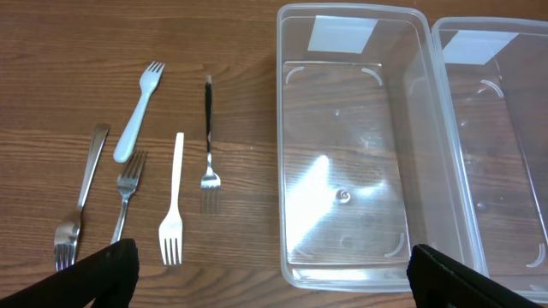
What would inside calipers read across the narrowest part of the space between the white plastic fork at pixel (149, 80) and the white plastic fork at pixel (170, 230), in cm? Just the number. 5
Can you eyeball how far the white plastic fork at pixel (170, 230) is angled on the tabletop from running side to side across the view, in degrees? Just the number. 86
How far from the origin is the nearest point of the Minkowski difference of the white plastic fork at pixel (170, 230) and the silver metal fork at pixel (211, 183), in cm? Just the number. 2
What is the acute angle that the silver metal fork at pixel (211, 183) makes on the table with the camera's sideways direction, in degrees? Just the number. 88
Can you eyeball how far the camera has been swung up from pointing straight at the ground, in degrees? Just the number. 18
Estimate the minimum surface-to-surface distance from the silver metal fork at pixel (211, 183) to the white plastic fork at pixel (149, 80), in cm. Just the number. 8
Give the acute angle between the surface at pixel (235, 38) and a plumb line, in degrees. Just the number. 90
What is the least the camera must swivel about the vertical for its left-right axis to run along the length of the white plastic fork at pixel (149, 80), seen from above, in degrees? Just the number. 79
